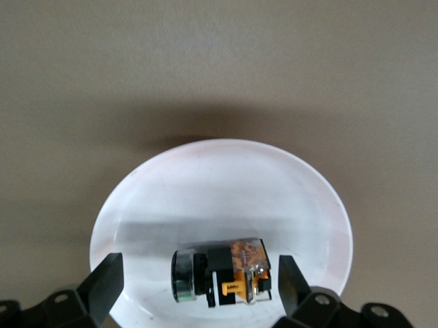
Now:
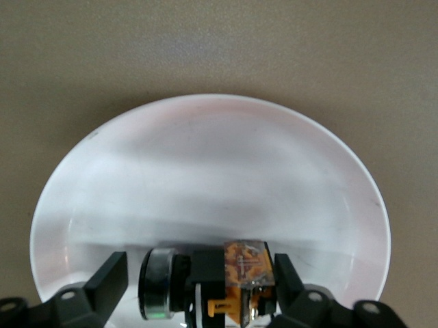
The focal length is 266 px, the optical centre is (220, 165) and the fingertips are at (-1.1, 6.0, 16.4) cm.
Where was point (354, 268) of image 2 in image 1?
[329, 253]
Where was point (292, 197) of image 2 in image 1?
[278, 204]
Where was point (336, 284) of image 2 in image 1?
[318, 267]
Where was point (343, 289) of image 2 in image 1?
[324, 270]
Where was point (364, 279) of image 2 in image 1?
[337, 261]
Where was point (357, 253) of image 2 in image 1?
[330, 241]
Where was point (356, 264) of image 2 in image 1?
[330, 249]
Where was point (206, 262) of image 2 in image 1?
[218, 256]
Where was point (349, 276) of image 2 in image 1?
[326, 260]
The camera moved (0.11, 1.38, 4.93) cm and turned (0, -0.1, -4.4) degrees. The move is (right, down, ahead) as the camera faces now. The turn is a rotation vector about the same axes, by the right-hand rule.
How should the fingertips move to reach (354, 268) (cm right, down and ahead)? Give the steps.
In image 1: (329, 253)
Lens distortion: small
With the camera's turn undone = (329, 253) rotated by (0, 0.1, 4.4) degrees = (322, 261)
Shift in x = 322 − 354 = -32 px
Pixels from centre = 322 − 220 = 102 px
Depth = (focal length × move right − pixels from centre × move ahead) / shift = (266 × 0.11 − 102 × 4.93) / (-32) = (29.26 − 502.86) / (-32) = -473.6 / (-32) = 14.8 cm
Right of the camera ≈ 7.5 cm
Down from the camera ≈ 5.9 cm
From the fingertips = (right, down, depth) − fingertips = (7.5, 5.9, 14.8) − (-1.1, 6.0, 16.4) = (8.6, -0.1, -1.6) cm
Between the fingers? no
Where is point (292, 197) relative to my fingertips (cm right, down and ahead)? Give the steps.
In image 1: (278, 204)
Lens distortion: small
With the camera's turn undone = (278, 204) rotated by (0, 0.1, 4.4) degrees = (275, 208)
Shift in x = 275 − 292 = -17 px
Pixels from centre = 275 − 220 = 55 px
Depth = (focal length × move right − pixels from centre × move ahead) / shift = (266 × 0.11 − 55 × 4.93) / (-17) = (29.26 − 271.15) / (-17) = -241.89 / (-17) = 14.2 cm
Right of the camera = (x − centre x) × depth / focal length = (292 − 220) × 14.2 / 266 = 3.8 cm
Down from the camera = (y − centre y) × depth / focal length = (197 − 165) × 14.2 / 266 = 1.7 cm
From the fingertips = (right, down, depth) − fingertips = (3.8, 1.7, 14.2) − (-1.1, 6.0, 16.4) = (4.9, -4.3, -2.2) cm
Between the fingers? no
